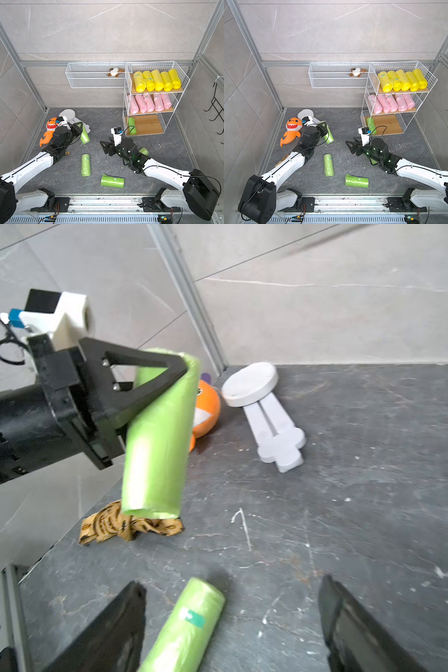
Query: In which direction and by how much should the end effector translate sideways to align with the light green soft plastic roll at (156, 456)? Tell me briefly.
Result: Estimate: 60 millimeters left.
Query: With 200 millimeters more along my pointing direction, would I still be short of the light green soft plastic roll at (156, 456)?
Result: no
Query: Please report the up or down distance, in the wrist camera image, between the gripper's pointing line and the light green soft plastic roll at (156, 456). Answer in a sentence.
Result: You need 1 millimeter up.
